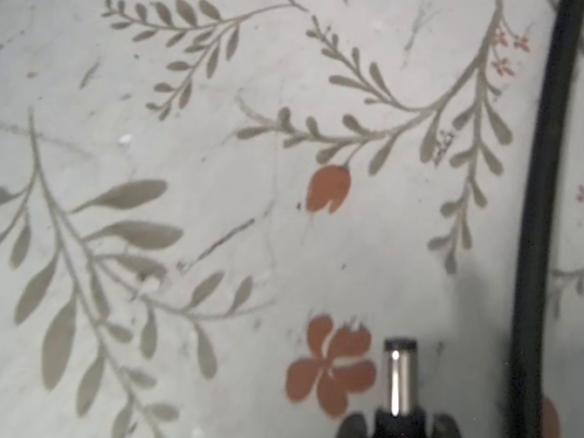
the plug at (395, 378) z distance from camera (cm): 10.0
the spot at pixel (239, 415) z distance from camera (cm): 11.9
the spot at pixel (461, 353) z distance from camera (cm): 11.4
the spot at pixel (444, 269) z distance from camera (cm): 11.6
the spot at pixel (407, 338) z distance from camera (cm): 11.6
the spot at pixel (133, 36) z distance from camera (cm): 13.0
